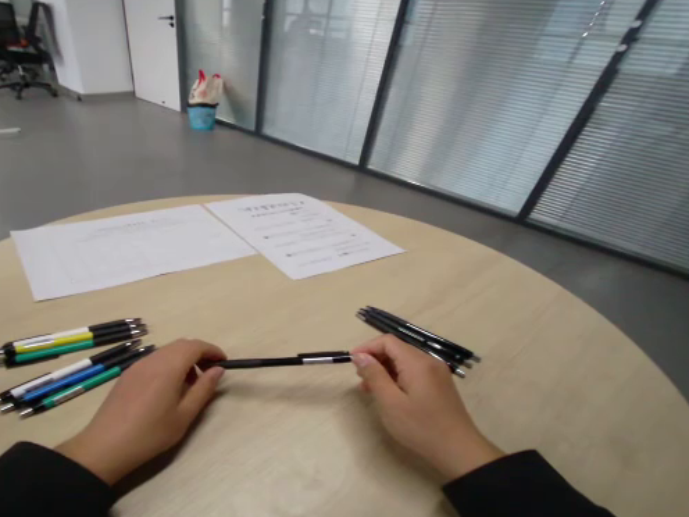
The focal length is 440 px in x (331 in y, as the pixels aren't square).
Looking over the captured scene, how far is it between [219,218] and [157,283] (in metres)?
0.220

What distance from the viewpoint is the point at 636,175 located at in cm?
298.9

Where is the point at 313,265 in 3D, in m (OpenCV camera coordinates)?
(-0.049, 0.014, 0.636)

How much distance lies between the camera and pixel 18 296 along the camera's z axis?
474 mm

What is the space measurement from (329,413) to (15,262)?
1.523ft

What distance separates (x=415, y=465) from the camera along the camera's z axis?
38.7 centimetres

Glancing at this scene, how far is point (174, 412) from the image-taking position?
32.6 cm

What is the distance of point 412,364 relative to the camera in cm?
36.8

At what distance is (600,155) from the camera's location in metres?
2.972

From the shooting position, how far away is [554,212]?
2.769m

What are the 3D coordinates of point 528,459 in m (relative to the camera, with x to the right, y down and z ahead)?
(0.129, 0.194, 0.356)

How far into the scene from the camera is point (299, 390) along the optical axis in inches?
17.14

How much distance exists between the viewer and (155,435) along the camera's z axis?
31.1 cm

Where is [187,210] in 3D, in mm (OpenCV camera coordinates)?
(-276, -110, 732)

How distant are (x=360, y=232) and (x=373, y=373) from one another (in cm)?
42.0
